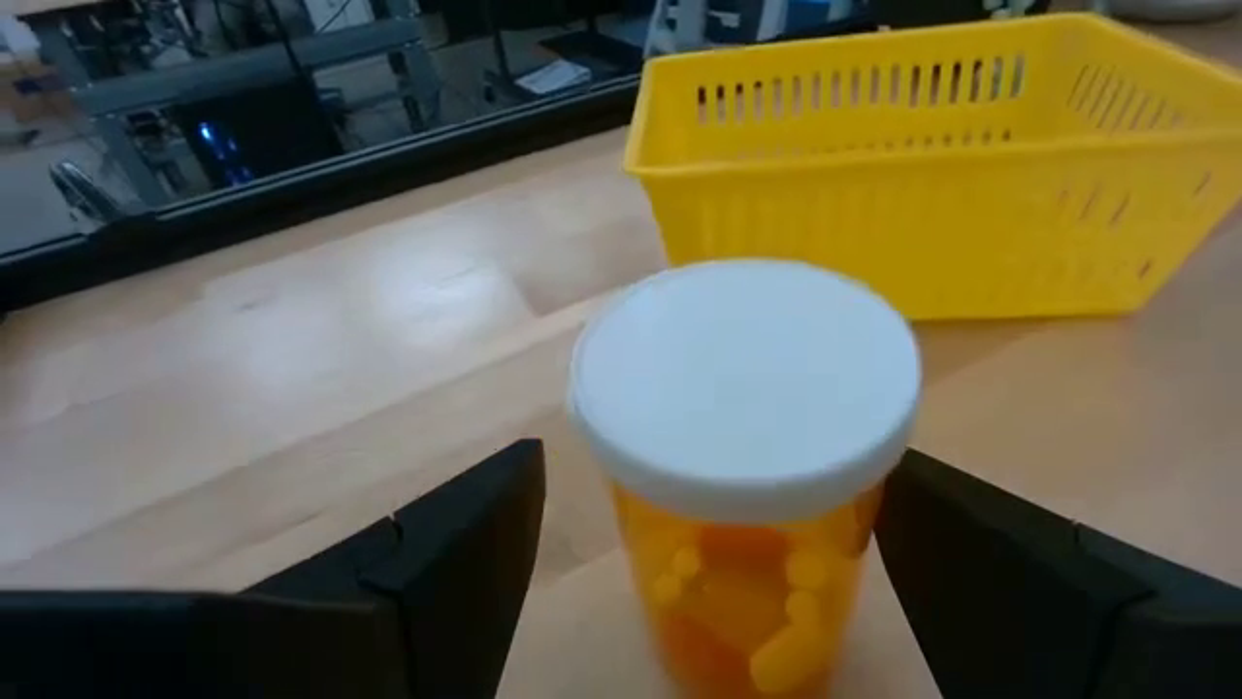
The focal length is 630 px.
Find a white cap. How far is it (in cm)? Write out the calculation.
Position in the image: (744, 367)
Edges: (569, 391), (918, 391)
Size in the image = 918 − 569 = 349 px
Physical size ≈ 4.0 cm
Distance = focal length × physical size / size in the image = 630 × 4.0 / 349 = 7.2 cm
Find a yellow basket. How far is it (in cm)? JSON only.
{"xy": [990, 164], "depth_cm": 13.7}
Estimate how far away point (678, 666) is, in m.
0.107
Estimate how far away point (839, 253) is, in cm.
15.9
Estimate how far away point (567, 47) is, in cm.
365.0
